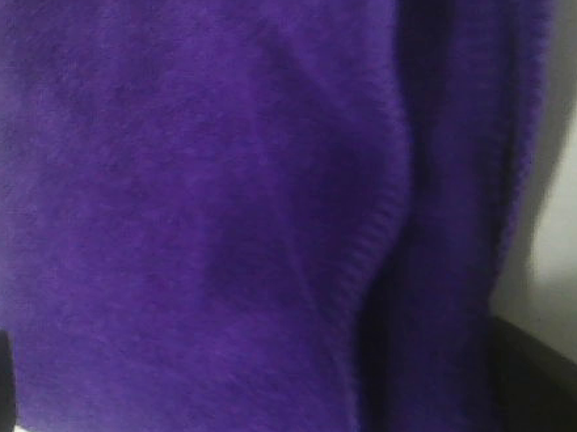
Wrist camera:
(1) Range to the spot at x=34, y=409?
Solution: About 17.1 cm
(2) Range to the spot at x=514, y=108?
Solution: About 10.1 cm
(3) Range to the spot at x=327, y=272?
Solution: About 11.6 cm
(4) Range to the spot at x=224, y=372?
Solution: About 13.3 cm
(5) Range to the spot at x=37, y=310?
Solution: About 16.1 cm
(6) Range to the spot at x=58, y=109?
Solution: About 14.4 cm
